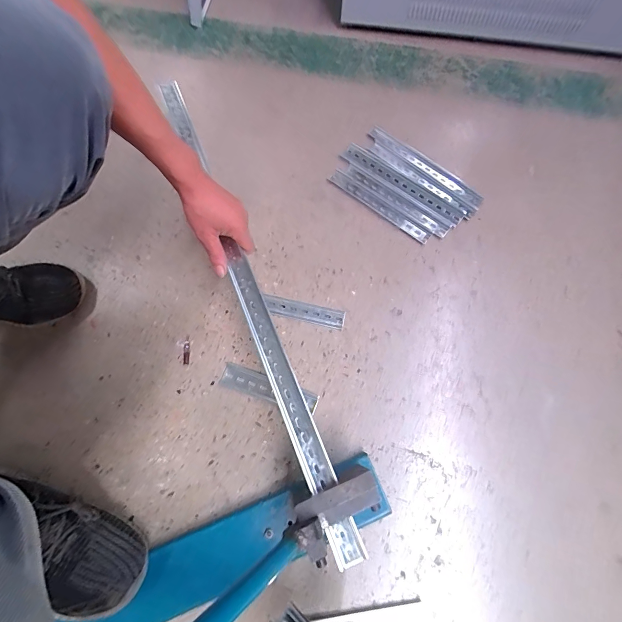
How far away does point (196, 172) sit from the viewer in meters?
0.46

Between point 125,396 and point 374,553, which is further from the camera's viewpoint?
point 125,396

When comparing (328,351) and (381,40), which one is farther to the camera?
(381,40)

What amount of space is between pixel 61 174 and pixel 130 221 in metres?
0.38

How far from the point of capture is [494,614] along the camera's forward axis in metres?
0.46

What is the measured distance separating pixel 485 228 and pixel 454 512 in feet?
1.60

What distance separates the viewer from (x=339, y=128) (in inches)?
28.13

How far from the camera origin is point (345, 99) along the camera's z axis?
2.459 ft

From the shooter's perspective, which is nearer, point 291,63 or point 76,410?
point 76,410

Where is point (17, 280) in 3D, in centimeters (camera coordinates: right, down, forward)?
(-46.4, -4.8, 54.3)

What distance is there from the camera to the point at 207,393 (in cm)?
54.8

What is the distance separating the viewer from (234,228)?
1.658 feet

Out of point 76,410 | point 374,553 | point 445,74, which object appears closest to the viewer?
point 374,553

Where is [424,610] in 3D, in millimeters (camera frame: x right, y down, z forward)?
(151, 397, 455)

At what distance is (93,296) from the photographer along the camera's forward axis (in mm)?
602

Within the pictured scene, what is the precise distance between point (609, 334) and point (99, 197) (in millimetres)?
966

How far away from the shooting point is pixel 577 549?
486 mm

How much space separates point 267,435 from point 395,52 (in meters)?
0.87

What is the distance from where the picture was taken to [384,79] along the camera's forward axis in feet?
2.58

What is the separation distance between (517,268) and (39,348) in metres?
0.84

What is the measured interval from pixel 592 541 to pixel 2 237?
80.1 cm

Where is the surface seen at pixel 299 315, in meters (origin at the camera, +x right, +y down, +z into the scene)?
(-0.020, 0.008, 0.588)

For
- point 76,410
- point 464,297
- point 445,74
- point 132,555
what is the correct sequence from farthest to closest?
1. point 445,74
2. point 464,297
3. point 76,410
4. point 132,555
